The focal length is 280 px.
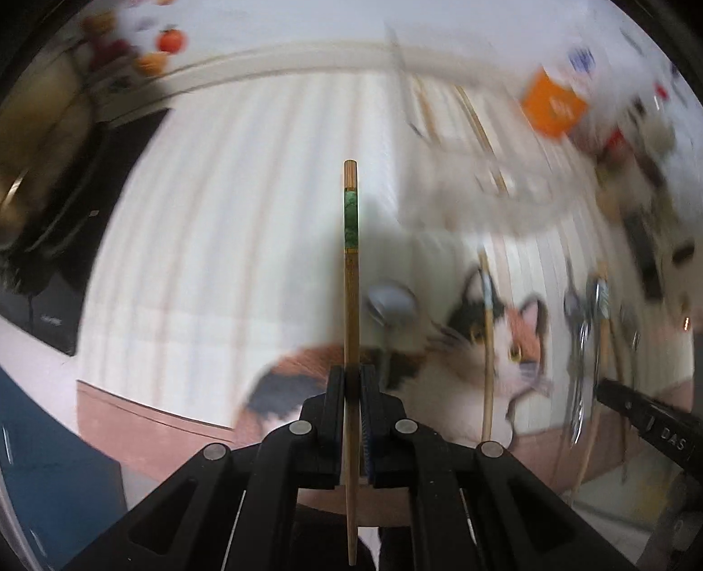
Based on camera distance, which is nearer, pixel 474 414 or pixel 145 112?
pixel 474 414

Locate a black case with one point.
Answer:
(53, 274)

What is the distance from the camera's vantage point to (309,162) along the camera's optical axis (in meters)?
0.273

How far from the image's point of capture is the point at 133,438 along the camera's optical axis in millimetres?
174

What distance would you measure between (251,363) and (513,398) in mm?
227

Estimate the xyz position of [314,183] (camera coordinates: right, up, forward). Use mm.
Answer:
(-37, 102, 263)

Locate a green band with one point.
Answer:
(351, 219)

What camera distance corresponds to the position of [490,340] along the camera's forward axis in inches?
8.44

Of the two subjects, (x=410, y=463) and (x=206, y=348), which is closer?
(x=410, y=463)

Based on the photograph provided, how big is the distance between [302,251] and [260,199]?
0.076 meters

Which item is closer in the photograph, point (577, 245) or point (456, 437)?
point (456, 437)

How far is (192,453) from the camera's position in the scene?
17.7 centimetres

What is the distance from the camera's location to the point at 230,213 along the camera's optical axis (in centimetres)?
25.2

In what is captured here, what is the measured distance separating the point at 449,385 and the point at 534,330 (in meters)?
0.102

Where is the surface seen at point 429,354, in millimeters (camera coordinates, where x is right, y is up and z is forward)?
(63, -54, 211)

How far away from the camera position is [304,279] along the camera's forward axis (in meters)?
0.231

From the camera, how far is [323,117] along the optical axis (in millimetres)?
301

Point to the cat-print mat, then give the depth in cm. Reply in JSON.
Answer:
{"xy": [221, 219], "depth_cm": 25.0}

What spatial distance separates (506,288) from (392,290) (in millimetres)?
111

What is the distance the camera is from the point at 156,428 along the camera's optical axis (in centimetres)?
18.1
